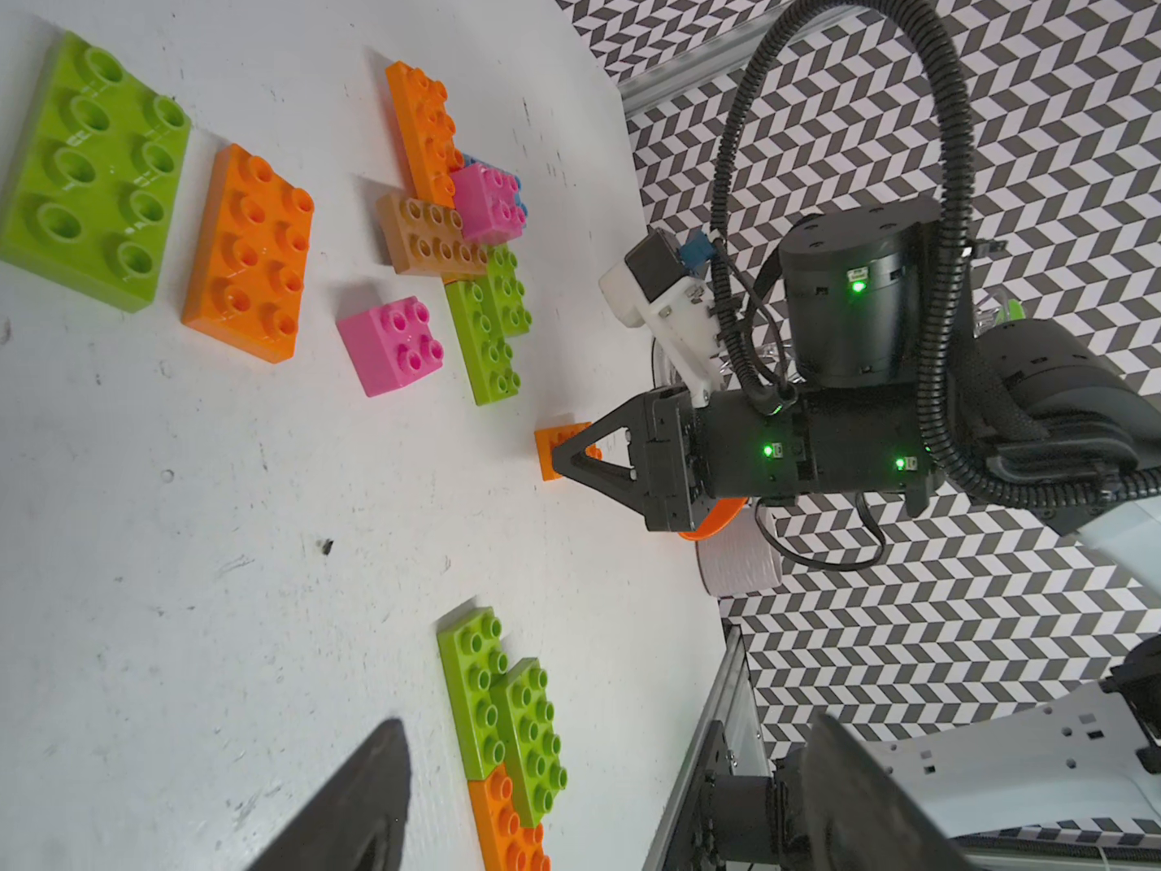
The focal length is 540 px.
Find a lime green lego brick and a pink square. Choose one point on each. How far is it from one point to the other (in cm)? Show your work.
Lime green lego brick: at (81, 225), depth ≈ 14.0 cm
Pink square: at (390, 344), depth ≈ 22.7 cm
Offset across the image ≈ 5.2 cm
Depth offset = 22.7 - 14.0 = 8.7 cm
Straight-line distance = √(offset across the image² + depth offset²) = √(5.2² + 8.7²) = 10.1 cm
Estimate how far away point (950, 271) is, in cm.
21.3
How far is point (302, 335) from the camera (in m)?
0.210
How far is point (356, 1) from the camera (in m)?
0.275
